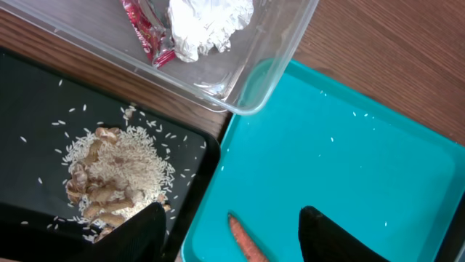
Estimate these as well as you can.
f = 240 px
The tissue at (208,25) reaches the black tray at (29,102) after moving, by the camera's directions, 0.18 metres left, 0.08 metres down and 0.00 metres back.
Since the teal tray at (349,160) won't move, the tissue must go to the right in the image to meet it.
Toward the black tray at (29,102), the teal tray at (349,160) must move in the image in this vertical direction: up.
